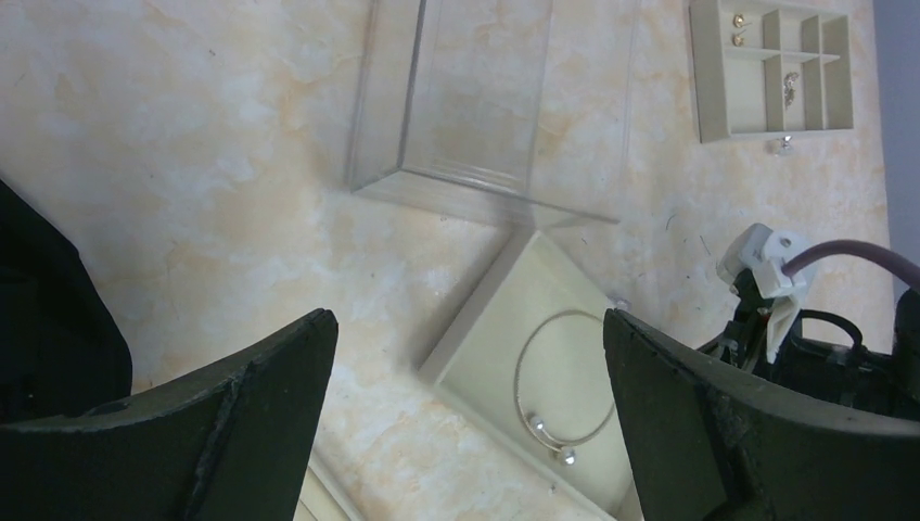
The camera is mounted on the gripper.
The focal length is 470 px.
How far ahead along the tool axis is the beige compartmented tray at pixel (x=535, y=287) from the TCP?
14.0cm

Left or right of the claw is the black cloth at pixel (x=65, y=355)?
left

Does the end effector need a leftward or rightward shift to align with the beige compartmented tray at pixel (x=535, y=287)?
right

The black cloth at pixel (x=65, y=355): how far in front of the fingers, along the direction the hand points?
2.3cm

